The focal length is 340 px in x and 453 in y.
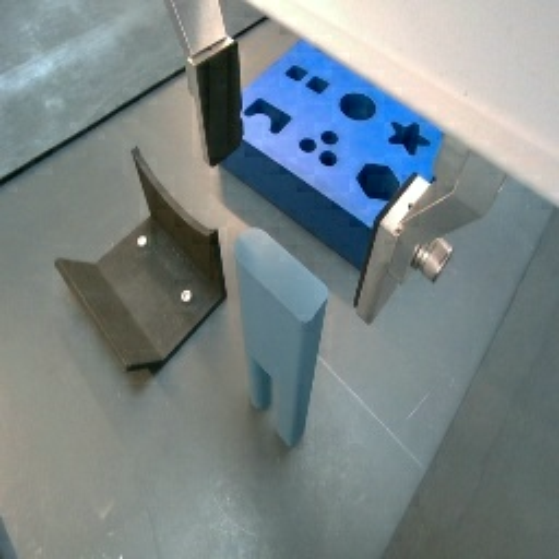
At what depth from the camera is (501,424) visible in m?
0.251

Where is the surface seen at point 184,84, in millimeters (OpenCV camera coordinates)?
(-133, -221, 510)

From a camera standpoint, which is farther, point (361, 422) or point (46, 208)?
point (46, 208)

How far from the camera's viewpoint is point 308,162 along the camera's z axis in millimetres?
356

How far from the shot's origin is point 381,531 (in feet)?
0.822

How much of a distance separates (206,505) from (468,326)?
26.7 centimetres

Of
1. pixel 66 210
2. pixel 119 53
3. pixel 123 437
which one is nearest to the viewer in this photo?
pixel 123 437

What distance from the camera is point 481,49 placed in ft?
0.210

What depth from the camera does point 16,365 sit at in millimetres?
309

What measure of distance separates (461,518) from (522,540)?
35 millimetres

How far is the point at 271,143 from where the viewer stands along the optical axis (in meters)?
0.369

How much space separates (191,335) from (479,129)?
0.286 meters

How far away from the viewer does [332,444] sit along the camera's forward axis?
27.9cm

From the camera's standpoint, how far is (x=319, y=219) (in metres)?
0.358

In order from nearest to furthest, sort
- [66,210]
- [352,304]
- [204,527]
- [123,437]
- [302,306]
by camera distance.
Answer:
[302,306]
[204,527]
[123,437]
[352,304]
[66,210]

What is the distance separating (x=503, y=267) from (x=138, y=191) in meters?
0.416

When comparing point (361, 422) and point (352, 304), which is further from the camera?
point (352, 304)

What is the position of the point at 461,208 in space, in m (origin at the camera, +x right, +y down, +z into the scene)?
(0.049, -0.014, 0.089)

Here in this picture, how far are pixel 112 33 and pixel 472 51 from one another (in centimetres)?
53.4

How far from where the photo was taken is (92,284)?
0.320m

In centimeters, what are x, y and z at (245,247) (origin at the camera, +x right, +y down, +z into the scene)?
(-1.4, -1.2, 17.5)

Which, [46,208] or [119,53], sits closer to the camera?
[46,208]

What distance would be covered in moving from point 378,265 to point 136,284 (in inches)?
11.12
